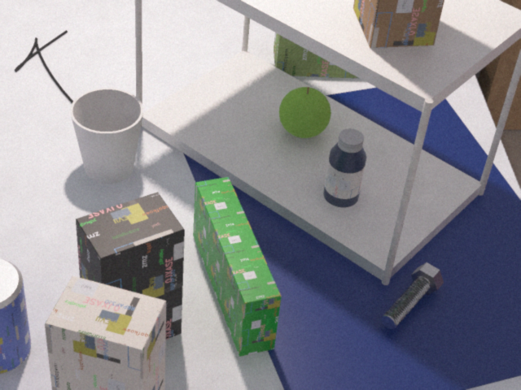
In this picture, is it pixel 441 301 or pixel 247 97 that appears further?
pixel 247 97

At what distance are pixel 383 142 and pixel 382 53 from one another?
1.010 feet

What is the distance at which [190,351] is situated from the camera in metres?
1.106

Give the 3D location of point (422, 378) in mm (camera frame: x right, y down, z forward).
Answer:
(177, 200, 1100)

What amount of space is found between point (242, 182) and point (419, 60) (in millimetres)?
321

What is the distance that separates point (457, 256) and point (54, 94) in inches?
23.50

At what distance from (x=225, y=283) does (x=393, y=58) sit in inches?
11.93

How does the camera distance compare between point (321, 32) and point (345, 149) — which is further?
point (345, 149)

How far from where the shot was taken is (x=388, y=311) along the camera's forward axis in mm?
1138

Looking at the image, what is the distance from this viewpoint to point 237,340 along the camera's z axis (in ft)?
3.603

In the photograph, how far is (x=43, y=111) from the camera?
138.3 cm

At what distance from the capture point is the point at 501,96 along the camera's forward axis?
257.7cm

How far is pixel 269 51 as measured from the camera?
5.001ft

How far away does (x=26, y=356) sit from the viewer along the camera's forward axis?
3.531ft

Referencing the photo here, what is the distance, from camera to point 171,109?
4.517 feet

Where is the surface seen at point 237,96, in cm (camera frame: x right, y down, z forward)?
(-3.2, -13.8, 140.8)

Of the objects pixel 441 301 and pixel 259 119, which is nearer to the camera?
pixel 441 301
